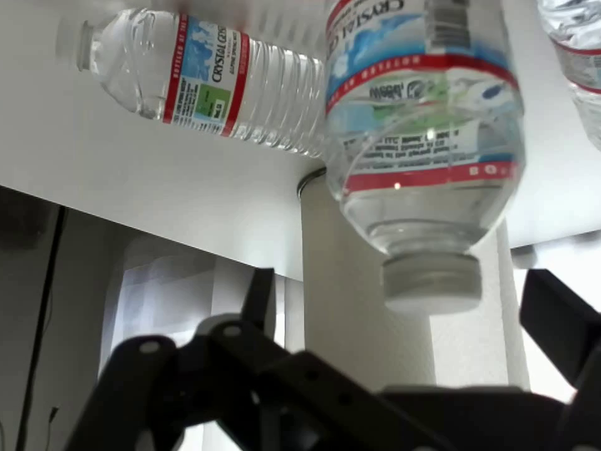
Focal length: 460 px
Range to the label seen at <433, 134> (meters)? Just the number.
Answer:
0.142
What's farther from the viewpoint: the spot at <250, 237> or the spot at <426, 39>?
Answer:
spot at <250, 237>
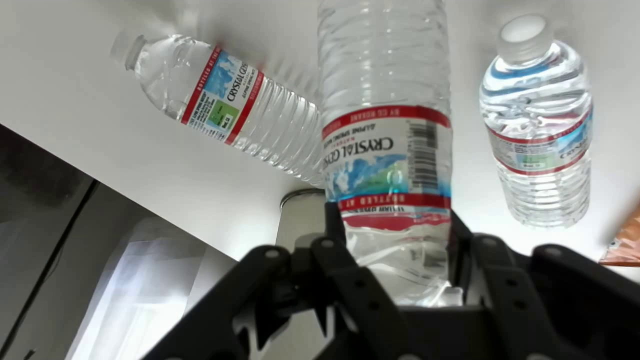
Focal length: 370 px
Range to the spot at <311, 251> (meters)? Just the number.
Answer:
0.122
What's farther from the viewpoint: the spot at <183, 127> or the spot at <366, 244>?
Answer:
spot at <183, 127>
